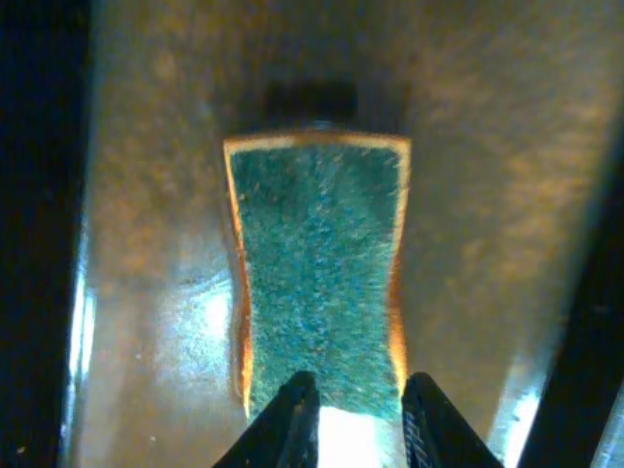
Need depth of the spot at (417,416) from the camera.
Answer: 7.8 centimeters.
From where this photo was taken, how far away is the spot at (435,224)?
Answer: 15.8 centimeters.
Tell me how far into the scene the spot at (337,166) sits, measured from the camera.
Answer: 12.4 centimeters.
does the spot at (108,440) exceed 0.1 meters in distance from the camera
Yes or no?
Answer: Yes.
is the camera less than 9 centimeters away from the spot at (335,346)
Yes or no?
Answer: No.
